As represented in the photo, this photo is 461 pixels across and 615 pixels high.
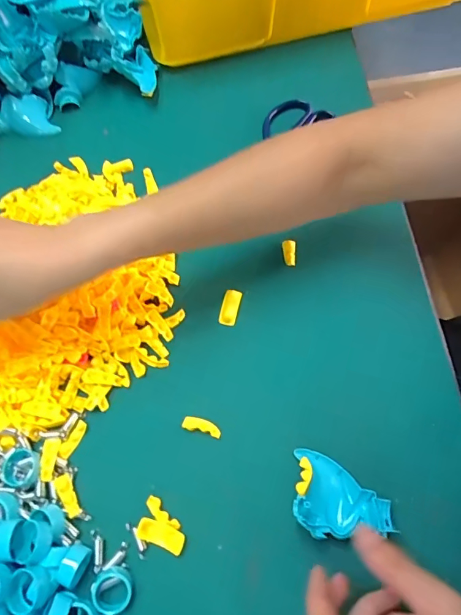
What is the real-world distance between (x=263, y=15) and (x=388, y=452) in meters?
0.467

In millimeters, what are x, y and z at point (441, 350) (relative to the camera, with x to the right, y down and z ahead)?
(175, 35, 348)

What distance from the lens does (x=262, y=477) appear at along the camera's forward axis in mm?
315

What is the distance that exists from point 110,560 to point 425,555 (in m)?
0.216

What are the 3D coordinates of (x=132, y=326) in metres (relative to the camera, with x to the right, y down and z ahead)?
(-0.083, 0.016, 0.354)

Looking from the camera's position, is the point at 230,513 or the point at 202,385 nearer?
the point at 230,513

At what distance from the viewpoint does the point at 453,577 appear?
27.7cm

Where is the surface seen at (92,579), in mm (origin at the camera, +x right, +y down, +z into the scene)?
(-95, 187, 288)

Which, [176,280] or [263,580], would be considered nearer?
[263,580]

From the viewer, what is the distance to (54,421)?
1.065 feet

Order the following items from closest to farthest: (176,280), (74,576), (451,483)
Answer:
(74,576) < (451,483) < (176,280)

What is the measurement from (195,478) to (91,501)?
0.253 feet

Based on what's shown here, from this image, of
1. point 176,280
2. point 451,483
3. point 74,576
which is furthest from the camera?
point 176,280

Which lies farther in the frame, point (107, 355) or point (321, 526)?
point (107, 355)

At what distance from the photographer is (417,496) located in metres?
0.305

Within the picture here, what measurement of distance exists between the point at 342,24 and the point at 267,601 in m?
0.598

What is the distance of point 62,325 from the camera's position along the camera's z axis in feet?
1.098

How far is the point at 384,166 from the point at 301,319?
0.473ft

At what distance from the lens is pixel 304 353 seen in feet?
1.174

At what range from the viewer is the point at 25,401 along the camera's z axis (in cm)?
32.4

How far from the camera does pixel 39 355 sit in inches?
12.74

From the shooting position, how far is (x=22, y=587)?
273 mm

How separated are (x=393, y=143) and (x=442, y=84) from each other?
0.822 meters
